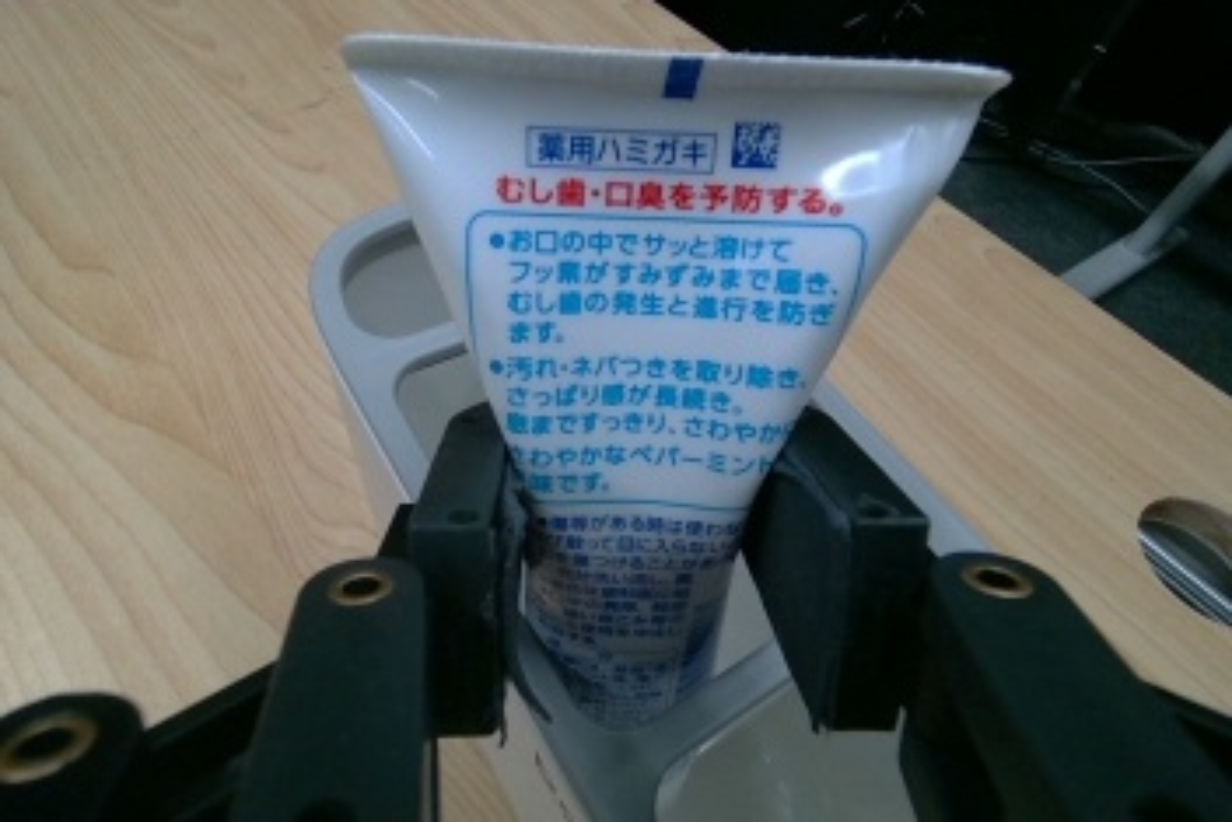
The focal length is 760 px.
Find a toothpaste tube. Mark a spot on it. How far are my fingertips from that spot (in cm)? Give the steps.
Where the fingertips would meet: at (632, 446), depth: about 11.2 cm
Toothpaste tube: at (673, 278), depth: about 7.4 cm
Forward = object depth - fingertip depth = 7.4 - 11.2 = -3.8 cm
Right of the fingertips: about 0.1 cm
Down from the fingertips: about -1.9 cm
Straight-line distance = sqrt(forward^2 + right^2 + down^2) = sqrt((-3.8)^2 + 0.1^2 + (-1.9)^2) = 4.2 cm
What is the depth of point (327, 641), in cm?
6.2
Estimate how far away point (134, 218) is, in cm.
31.0
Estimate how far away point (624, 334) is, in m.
0.076
